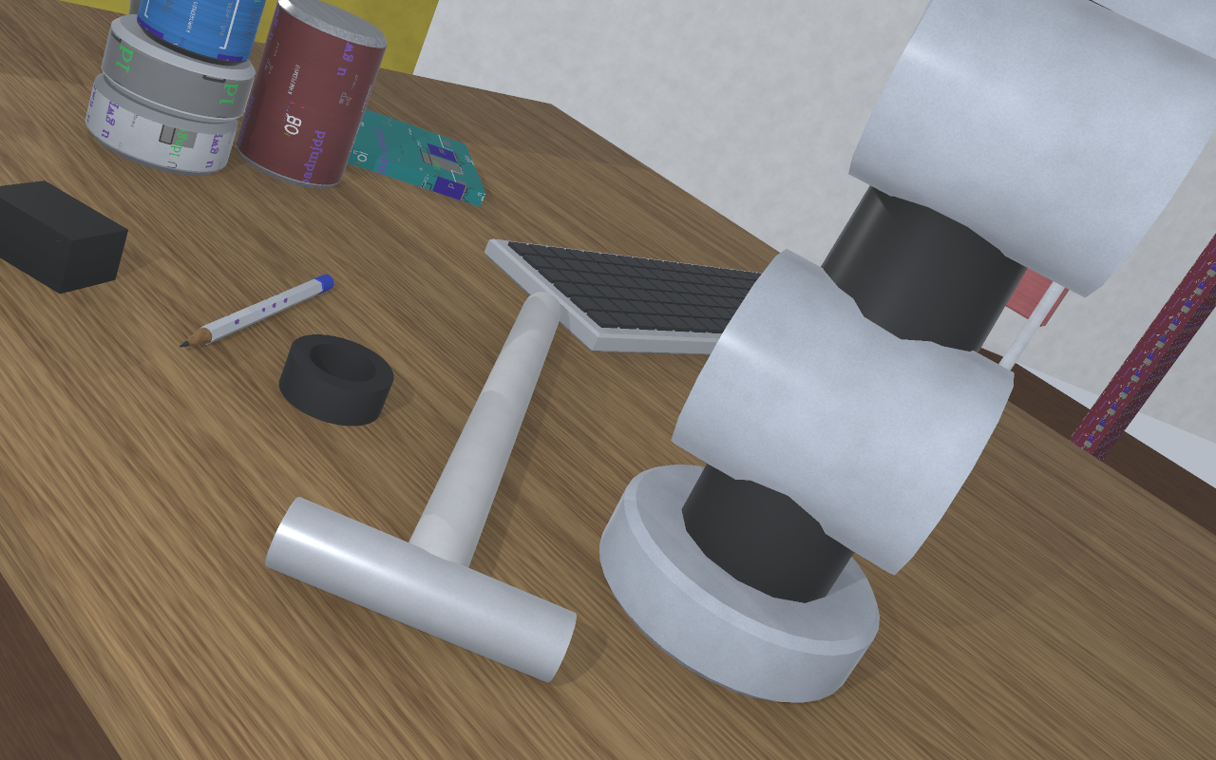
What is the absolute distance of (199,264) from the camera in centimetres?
55.6

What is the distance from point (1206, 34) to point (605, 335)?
375 millimetres

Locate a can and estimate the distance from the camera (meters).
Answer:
[157,133], 0.624 meters

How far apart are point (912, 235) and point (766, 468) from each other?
4.31 inches

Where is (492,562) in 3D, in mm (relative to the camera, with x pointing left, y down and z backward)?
(48, 76, -437)

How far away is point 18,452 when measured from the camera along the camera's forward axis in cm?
37.4

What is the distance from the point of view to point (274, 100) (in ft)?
2.254

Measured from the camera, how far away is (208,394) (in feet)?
1.494

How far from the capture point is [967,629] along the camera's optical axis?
0.567m

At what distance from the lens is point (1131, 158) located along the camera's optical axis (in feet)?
1.189

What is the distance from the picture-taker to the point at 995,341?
466.2 centimetres

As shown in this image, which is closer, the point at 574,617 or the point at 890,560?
the point at 574,617

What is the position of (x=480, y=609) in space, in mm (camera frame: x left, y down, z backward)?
(45, 81, -372)

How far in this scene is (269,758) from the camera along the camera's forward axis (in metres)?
0.308

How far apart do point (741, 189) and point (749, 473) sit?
3.927 meters

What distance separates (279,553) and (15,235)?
0.226 meters

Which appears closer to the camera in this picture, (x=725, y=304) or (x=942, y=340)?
(x=942, y=340)

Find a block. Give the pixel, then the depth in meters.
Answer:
(58, 237), 0.466 meters

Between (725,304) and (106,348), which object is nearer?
(106,348)
